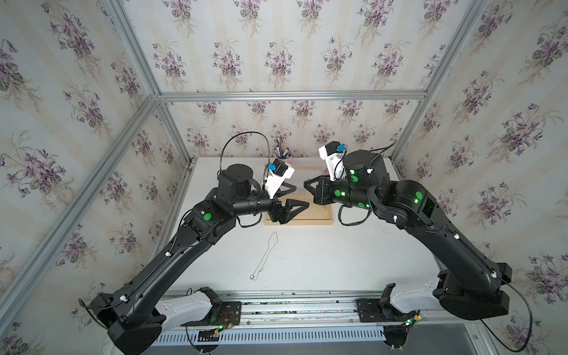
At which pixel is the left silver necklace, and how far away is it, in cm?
(273, 240), 92.3 cm
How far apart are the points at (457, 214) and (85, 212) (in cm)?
125.0
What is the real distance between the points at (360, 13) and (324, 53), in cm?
17.2
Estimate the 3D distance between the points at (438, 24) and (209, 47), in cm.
85.8
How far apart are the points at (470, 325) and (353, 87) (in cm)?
99.3
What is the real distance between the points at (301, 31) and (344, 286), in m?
0.972
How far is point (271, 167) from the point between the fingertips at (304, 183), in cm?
13.2
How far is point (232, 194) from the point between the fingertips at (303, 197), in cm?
20.7
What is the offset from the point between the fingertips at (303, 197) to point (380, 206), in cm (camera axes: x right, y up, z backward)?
12.8, -0.1, 19.0
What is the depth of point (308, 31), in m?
0.810
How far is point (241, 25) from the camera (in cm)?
78.8
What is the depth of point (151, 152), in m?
0.946
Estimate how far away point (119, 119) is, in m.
0.761
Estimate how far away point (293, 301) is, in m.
0.785
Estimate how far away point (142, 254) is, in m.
0.866
